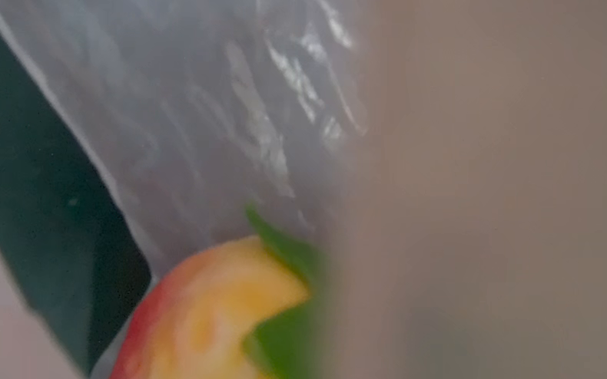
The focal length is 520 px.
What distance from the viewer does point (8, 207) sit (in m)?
0.082

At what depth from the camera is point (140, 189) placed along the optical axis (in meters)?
0.085

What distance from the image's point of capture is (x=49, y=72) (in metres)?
0.076

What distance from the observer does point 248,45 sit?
8.0 cm

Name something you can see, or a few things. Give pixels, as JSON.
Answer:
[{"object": "green leaf", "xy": [293, 346]}]

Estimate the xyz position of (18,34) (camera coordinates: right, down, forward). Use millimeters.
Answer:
(-42, -21, 73)

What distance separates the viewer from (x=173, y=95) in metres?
0.081

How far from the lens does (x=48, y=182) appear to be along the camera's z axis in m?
0.081

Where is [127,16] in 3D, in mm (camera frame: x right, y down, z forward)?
(-27, -24, 75)

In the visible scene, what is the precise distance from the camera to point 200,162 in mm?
85

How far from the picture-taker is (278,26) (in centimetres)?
8.0
